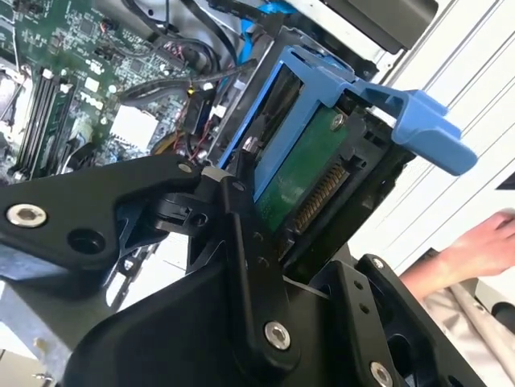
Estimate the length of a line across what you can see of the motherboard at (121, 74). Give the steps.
Physical size ≈ 17.6 cm
Endpoints: (32, 87), (185, 66)
Size in the image = √((185 - 32)² + (87 - 66)²) = 154 px
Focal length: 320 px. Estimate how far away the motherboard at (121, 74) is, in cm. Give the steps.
Depth = focal length · physical size / size in the image = 320 · 17.6 / 154 = 36.6 cm
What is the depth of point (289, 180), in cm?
11.9
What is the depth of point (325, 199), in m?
0.102
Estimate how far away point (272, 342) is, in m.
0.063
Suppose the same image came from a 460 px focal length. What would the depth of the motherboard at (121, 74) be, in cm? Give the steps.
Depth = focal length · physical size / size in the image = 460 · 17.6 / 154 = 52.6 cm
